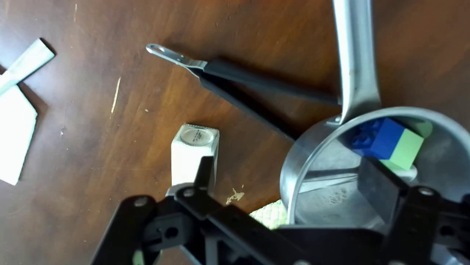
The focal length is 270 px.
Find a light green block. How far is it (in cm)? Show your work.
Location: (400, 161)
Opposite edges: (396, 145), (414, 159)
Apparent size = √((414 − 396)² + (159 − 145)²) = 23 px
True size ≈ 2.0 cm
Distance = focal length × true size ÷ apparent size = 270 × 2.0 ÷ 23 = 23.5 cm
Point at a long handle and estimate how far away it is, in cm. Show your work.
Location: (353, 77)
Opposite edges: (339, 61), (374, 60)
Apparent size = √((374 − 339)² + (61 − 60)²) = 35 px
True size ≈ 2.4 cm
Distance = focal length × true size ÷ apparent size = 270 × 2.4 ÷ 35 = 18.5 cm
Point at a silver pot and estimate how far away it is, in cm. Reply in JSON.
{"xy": [333, 205], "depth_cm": 27.8}
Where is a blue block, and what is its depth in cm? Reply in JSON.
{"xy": [374, 142], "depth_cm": 23.3}
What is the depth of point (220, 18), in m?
0.23
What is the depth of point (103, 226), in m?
0.41
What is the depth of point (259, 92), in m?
0.26
